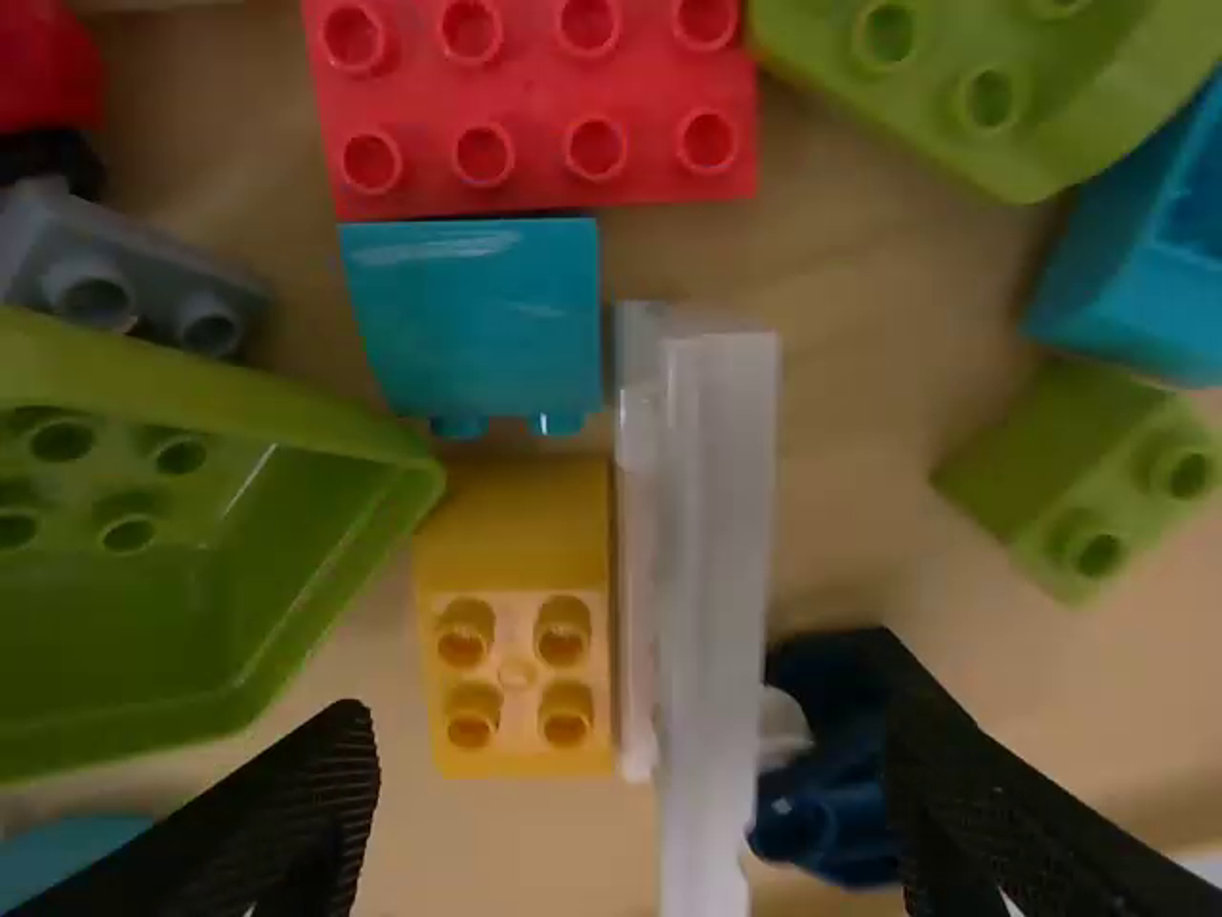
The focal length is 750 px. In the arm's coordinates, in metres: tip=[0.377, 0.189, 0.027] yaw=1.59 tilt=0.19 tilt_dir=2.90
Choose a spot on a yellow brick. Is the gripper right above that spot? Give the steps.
Yellow brick: pixel (516, 621)
Spot straight below the gripper: (622, 633)
Error right in the image ≈ -0.017 m
Error up in the image ≈ 0.002 m
Image right, in the arm's axes = (cos(yaw), sin(yaw)) = (cos(1.59), sin(1.59)) = (-0.019, 1.000)
Image up, in the arm's axes = (-sin(yaw), cos(yaw)) = (-1.000, -0.019)
Move = error right · image right + error up · image up = -0.017 · (-0.019, 1.000) + 0.002 · (-1.000, -0.019) = (-0.002, -0.017) m
Target = tip + move = (0.377, 0.189) + (-0.002, -0.017) = (0.375, 0.172) m
Length of the move = √((-0.002)² + (-0.017)²) = 0.017 m
Lined up (within 0.02 m)? 0.017 < 0.02, so yes
